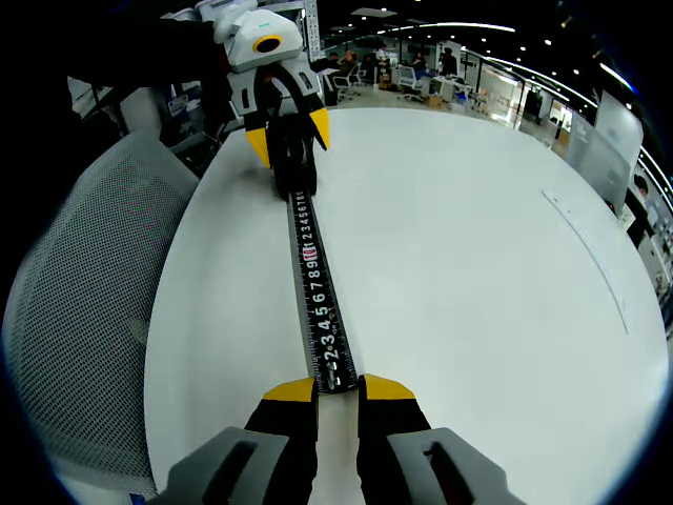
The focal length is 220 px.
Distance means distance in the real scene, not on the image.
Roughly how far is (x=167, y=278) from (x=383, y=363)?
0.21 meters

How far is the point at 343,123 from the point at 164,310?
17.51 inches

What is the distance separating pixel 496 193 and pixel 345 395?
310 mm

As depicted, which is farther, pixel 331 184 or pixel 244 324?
pixel 331 184

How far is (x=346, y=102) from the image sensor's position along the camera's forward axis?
2.85 meters

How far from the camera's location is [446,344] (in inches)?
5.36

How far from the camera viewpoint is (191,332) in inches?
5.74

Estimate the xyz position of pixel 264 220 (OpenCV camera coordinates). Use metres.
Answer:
(-0.076, -0.049, 0.216)

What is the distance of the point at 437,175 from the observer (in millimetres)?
262

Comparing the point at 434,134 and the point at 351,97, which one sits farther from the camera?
the point at 351,97

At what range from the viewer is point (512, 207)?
0.741 ft

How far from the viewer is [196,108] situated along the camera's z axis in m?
0.71

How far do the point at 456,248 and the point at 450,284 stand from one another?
0.139 feet

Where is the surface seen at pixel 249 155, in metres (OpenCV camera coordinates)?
(-0.152, -0.193, 0.325)

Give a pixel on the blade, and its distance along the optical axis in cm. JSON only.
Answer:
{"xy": [317, 296], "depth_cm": 15.2}

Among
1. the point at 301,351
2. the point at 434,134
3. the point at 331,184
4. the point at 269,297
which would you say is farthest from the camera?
the point at 434,134

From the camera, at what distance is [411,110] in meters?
0.48

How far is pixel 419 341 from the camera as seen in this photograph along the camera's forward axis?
0.458 ft
